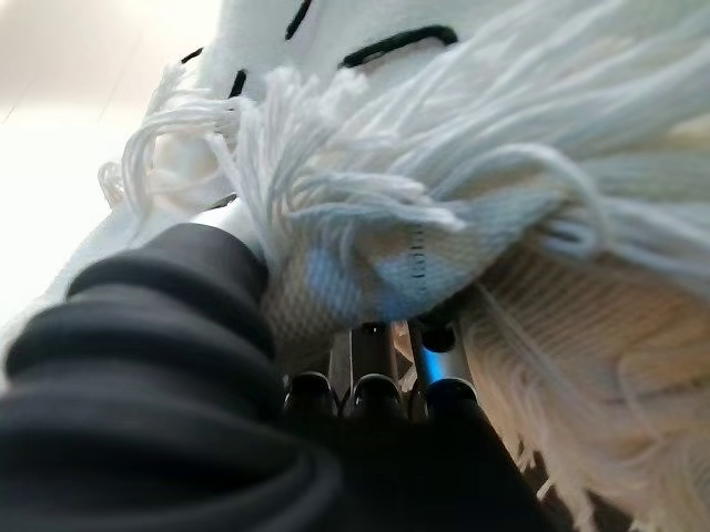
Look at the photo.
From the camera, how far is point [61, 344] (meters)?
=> 0.043 meters
